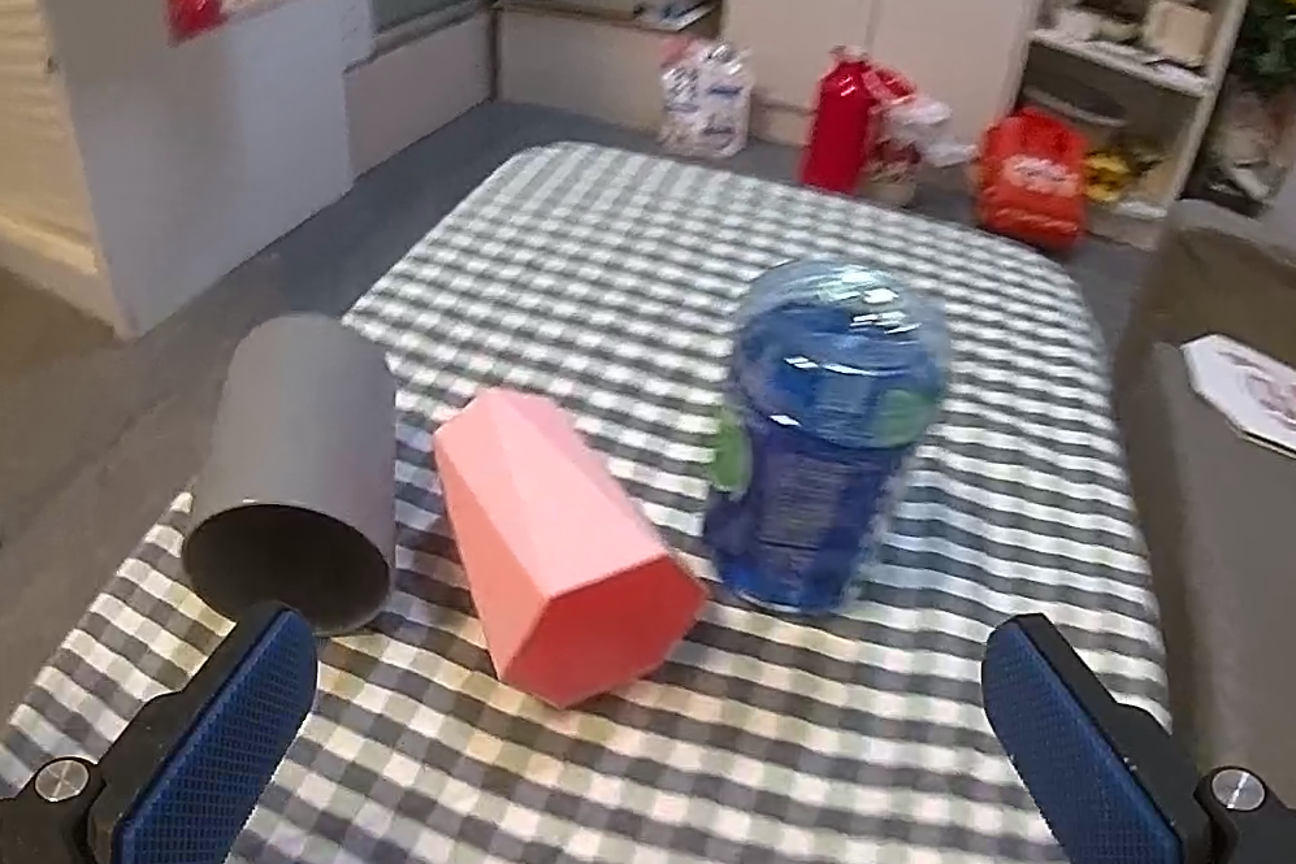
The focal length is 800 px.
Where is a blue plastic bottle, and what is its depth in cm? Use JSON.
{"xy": [824, 432], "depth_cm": 22.4}
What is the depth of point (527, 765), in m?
0.23
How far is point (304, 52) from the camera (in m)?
1.31
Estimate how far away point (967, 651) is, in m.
0.27
